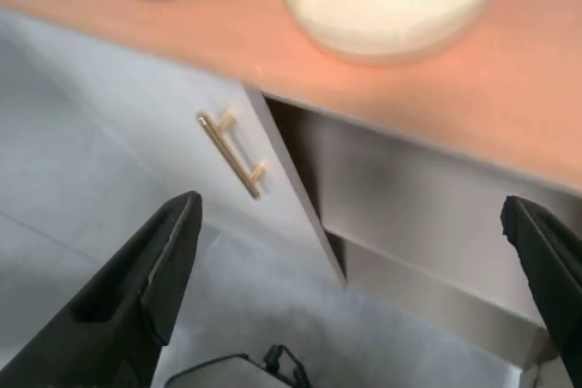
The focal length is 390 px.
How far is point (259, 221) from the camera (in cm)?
70.9
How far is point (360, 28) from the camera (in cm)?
22.8
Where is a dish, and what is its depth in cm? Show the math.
Position in the image: (382, 24)
Endpoints: (305, 30), (465, 30)
Span in pixels = 465 − 305 = 160 px
Real span ≈ 9.8 cm
Distance = focal length × real span ÷ span in pixels = 390 × 9.8 ÷ 160 = 23.9 cm
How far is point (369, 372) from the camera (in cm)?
88.3
